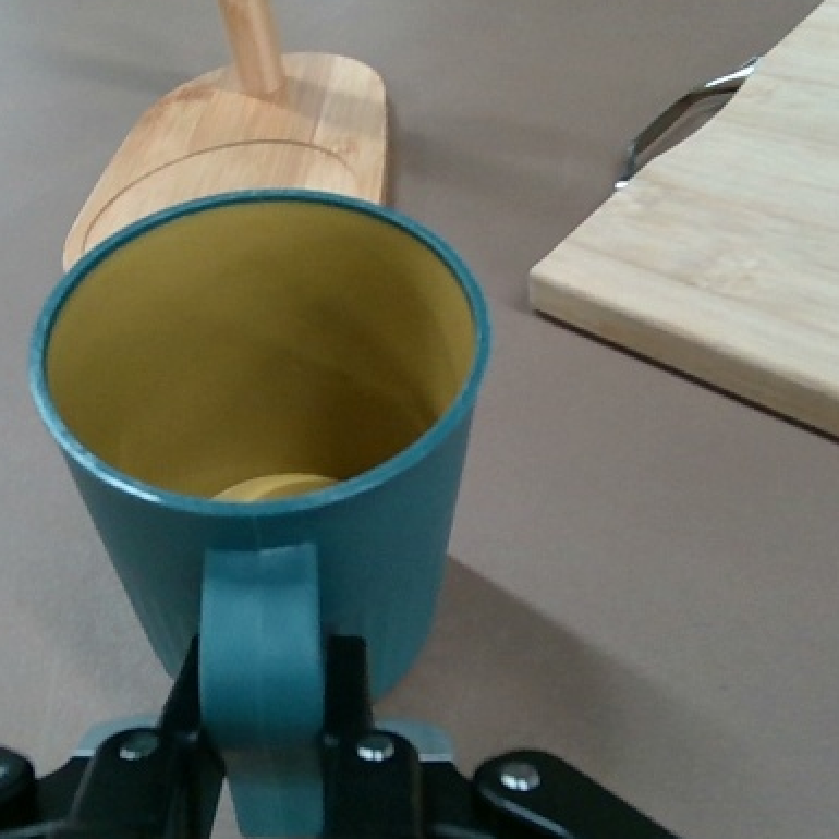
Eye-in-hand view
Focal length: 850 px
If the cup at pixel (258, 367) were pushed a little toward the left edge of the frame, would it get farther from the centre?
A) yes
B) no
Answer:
A
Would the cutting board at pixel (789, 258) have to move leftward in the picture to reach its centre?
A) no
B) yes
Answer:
B
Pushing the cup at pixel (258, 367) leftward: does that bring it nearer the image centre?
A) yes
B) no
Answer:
B
